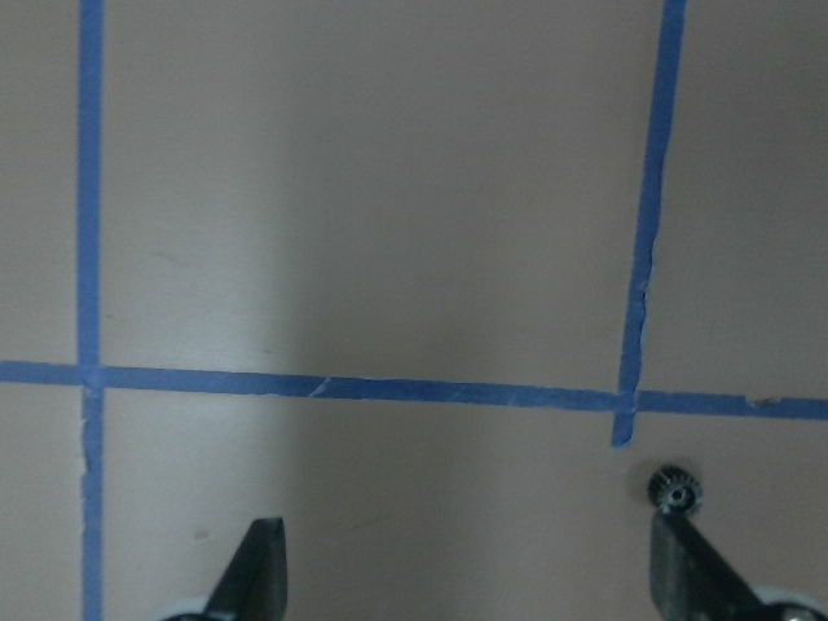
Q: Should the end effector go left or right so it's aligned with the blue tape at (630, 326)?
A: right
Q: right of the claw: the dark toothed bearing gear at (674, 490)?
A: yep
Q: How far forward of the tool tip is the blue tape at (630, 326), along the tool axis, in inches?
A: 5 in
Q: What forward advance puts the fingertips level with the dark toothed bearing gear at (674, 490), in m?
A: 0.11 m
